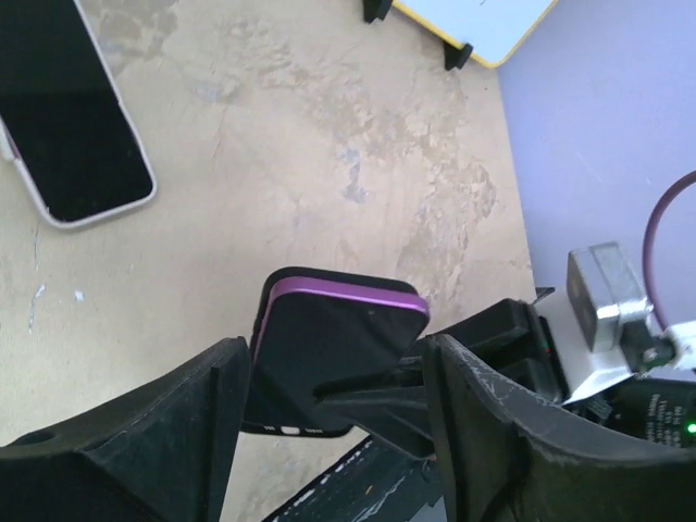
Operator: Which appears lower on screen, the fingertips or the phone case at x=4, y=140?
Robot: In the photo, the fingertips appear lower than the phone case at x=4, y=140.
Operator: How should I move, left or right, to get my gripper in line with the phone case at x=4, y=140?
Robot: The phone case at x=4, y=140? left.
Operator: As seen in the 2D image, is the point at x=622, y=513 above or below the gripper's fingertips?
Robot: The point at x=622, y=513 appears below the gripper's fingertips in the 2D image.
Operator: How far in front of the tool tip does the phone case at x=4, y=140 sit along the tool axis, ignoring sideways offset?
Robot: Roughly 15.6 centimeters.
